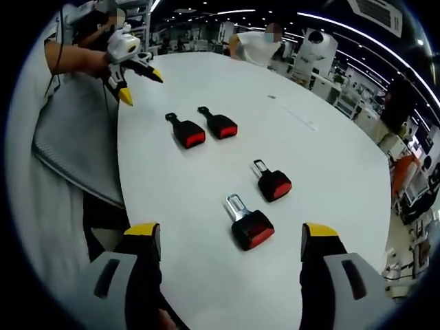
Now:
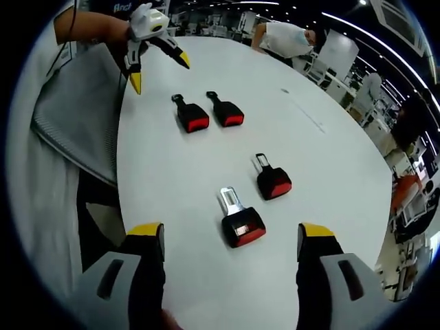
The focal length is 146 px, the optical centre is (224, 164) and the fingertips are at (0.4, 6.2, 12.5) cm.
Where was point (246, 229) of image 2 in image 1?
[256, 231]
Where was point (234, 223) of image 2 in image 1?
[244, 227]
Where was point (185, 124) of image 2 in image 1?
[183, 140]
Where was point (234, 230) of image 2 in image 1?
[245, 234]
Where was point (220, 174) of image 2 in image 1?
[222, 184]
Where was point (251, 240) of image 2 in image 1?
[262, 241]
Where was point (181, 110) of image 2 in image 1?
[177, 127]
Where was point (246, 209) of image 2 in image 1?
[252, 212]
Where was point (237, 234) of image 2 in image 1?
[249, 237]
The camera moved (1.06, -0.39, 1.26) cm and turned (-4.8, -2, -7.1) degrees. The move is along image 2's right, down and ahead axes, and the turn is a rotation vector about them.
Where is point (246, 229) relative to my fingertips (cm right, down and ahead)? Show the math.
In image 1: (256, 231)
Lens distortion: small
With the camera's turn undone = (256, 231) rotated by (4.8, 2, 7.1) degrees = (253, 221)
Parallax in y = 221 - 229 = -8 px, too small to triangulate
Estimated depth ≈ 17.9 cm
Right of the camera ≈ 2.9 cm
Down from the camera ≈ 8.6 cm
Offset = (right, down, depth) - fingertips = (2.9, 8.6, 17.9) - (0.4, 6.2, 12.5) = (2.5, 2.4, 5.4) cm
Between the fingers? no
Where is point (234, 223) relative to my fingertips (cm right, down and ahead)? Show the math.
In image 1: (244, 227)
Lens distortion: small
With the camera's turn undone = (244, 227) rotated by (4.8, 2, 7.1) degrees = (241, 215)
Parallax in y = 215 - 223 = -8 px, too small to triangulate
Estimated depth ≈ 18.4 cm
Right of the camera ≈ 1.3 cm
Down from the camera ≈ 7.9 cm
Offset = (right, down, depth) - fingertips = (1.3, 7.9, 18.4) - (0.4, 6.2, 12.5) = (0.9, 1.7, 5.9) cm
Between the fingers? no
